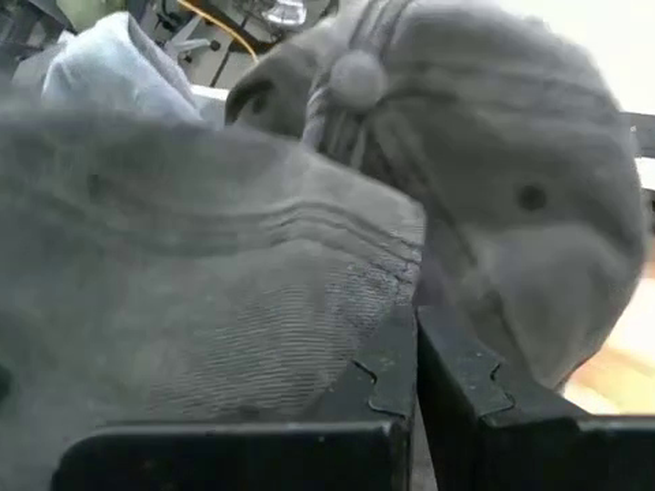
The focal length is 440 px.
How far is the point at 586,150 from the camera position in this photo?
0.416 feet

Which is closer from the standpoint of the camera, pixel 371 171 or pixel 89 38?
pixel 371 171

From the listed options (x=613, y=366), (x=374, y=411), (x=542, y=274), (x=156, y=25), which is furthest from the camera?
(x=156, y=25)

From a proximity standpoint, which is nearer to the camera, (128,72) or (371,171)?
(371,171)

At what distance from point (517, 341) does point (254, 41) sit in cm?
267.2

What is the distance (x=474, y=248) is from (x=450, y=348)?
0.196 feet

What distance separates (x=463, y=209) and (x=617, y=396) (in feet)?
0.534

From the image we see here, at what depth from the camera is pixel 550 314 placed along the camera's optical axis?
0.407ft

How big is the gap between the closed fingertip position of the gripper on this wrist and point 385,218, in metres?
0.031

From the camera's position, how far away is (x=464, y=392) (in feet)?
0.205

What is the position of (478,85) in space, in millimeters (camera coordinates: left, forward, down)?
(-47, 133, -50)

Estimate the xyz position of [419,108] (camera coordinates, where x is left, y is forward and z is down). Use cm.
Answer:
(-3.0, 13.8, -4.4)

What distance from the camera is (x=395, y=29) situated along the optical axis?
137mm

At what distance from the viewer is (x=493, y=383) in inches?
2.49

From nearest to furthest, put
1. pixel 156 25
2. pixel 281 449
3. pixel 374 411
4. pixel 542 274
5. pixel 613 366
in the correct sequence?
pixel 281 449 → pixel 374 411 → pixel 542 274 → pixel 613 366 → pixel 156 25

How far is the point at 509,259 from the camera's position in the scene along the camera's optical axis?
0.415ft

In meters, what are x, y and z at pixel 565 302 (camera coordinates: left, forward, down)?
(-0.071, 0.125, 0.017)

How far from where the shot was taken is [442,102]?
0.136m

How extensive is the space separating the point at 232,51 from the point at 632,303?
10.040ft

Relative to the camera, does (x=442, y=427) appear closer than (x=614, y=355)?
Yes

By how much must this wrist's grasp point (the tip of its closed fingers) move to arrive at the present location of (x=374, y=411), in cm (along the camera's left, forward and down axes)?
(1.7, -4.9, 0.4)

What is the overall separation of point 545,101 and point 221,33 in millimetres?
3310

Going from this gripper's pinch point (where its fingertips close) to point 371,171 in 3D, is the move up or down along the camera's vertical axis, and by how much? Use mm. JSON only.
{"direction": "up", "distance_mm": 42}

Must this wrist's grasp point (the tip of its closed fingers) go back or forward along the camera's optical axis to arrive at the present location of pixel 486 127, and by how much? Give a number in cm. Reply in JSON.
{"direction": "forward", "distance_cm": 2.7}

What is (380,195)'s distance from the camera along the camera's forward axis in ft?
0.417

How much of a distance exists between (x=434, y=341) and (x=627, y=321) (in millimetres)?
204

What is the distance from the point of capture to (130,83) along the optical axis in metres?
0.232
